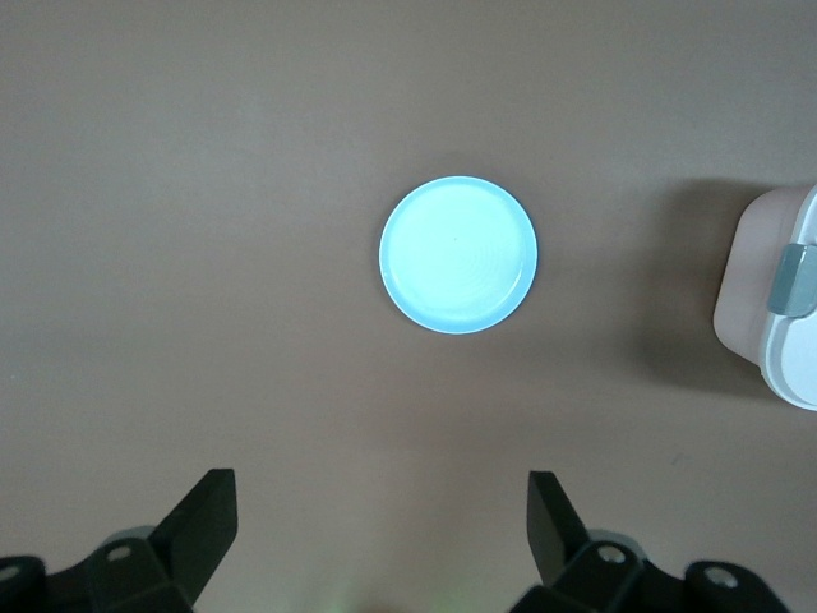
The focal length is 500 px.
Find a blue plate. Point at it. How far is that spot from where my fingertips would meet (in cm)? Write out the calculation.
Where the fingertips would meet: pixel (381, 499), depth ≈ 16.4 cm
Blue plate: pixel (457, 243), depth ≈ 59.2 cm
Ahead = object depth - fingertip depth = 59.2 - 16.4 = 42.8 cm
Right of the fingertips ≈ 6.4 cm
Down from the fingertips ≈ -14.4 cm
Distance = sqrt(ahead^2 + right^2 + down^2) = sqrt(42.8^2 + 6.4^2 + (-14.4)^2) = 45.6 cm
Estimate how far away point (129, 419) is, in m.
0.656
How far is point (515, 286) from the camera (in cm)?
59.6
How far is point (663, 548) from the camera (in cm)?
67.1
